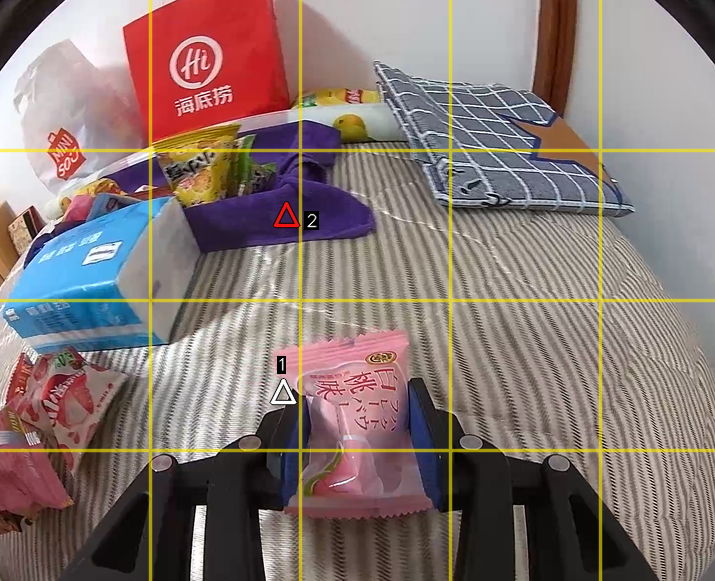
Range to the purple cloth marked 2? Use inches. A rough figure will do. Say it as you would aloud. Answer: eight inches
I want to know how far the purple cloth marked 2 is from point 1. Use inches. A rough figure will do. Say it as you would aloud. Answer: five inches
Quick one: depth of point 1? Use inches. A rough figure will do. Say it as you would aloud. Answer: five inches
